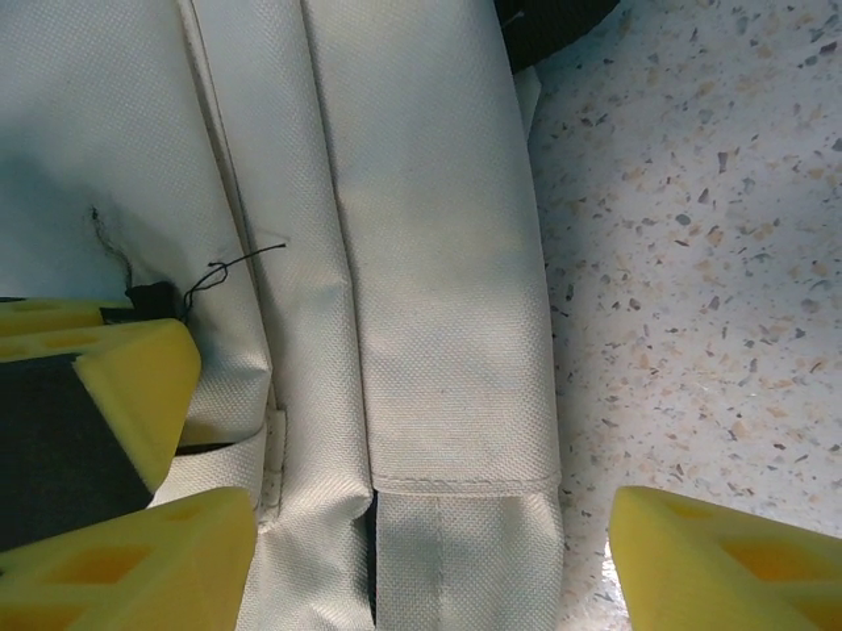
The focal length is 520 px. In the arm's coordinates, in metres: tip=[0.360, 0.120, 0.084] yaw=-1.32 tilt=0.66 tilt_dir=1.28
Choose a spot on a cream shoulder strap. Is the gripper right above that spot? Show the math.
Cream shoulder strap: pixel (446, 368)
Going straight down, the gripper lands at: (511, 448)
Offset right in the picture ≈ -0.015 m
Offset up in the picture ≈ 0.019 m
Picture right, in the arm's axes = (cos(yaw), sin(yaw)) = (cos(-1.32), sin(-1.32)) = (0.248, -0.969)
Picture up, in the arm's axes = (-sin(yaw), cos(yaw)) = (0.969, 0.248)
Move = offset right · picture right + offset up · picture up = -0.015 · (0.248, -0.969) + 0.019 · (0.969, 0.248) = (0.015, 0.019) m
New position = tip + move = (0.360, 0.120) + (0.015, 0.019) = (0.375, 0.139) m
Length of the move = √(0.015² + 0.019²) = 0.024 m
Lined up (within 0.02 m)? 0.024 ≥ 0.02, so no
